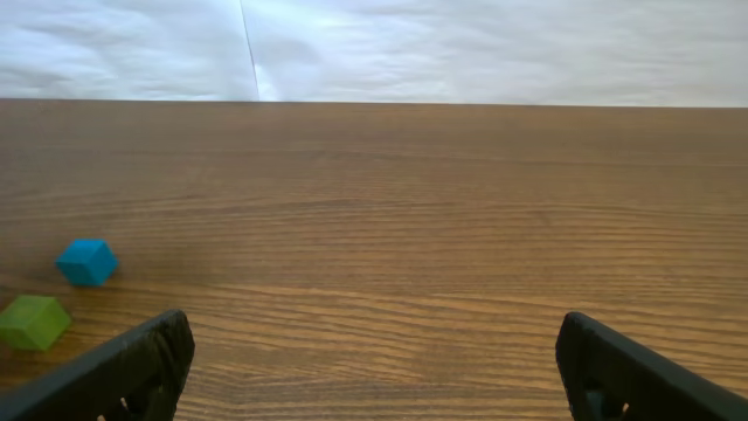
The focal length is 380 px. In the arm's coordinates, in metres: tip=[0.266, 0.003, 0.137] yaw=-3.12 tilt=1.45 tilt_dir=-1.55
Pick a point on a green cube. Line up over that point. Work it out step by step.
Green cube: pixel (33, 322)
Going straight down, the gripper lands: below the picture
Error right in the picture ≈ -0.227 m
Error up in the picture ≈ 0.094 m
Picture right, in the arm's axes = (cos(yaw), sin(yaw)) = (cos(-3.12), sin(-3.12)) = (-1.000, -0.022)
Picture up, in the arm's axes = (-sin(yaw), cos(yaw)) = (0.022, -1.000)
Move = error right × picture right + error up × picture up = -0.227 × (-1.000, -0.022) + 0.094 × (0.022, -1.000) = (0.229, -0.089) m
Target = tip + move = (0.266, 0.003) + (0.229, -0.089) = (0.495, -0.086) m
Distance to move = √(0.229² + (-0.089)²) = 0.246 m
Lined up to begin with (within 0.02 m)? 0.246 ≥ 0.02, so no
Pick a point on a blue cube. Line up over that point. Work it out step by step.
Blue cube: pixel (87, 262)
Going straight down, the gripper lands: below the picture
Error right in the picture ≈ -0.231 m
Error up in the picture ≈ 0.154 m
Picture right, in the arm's axes = (cos(yaw), sin(yaw)) = (cos(-3.12), sin(-3.12)) = (-1.000, -0.022)
Picture up, in the arm's axes = (-sin(yaw), cos(yaw)) = (0.022, -1.000)
Move = error right × picture right + error up × picture up = -0.231 × (-1.000, -0.022) + 0.154 × (0.022, -1.000) = (0.234, -0.149) m
Target = tip + move = (0.266, 0.003) + (0.234, -0.149) = (0.500, -0.146) m
Distance to move = √(0.234² + (-0.149)²) = 0.277 m
Lined up to begin with (within 0.02 m)? 0.277 ≥ 0.02, so no
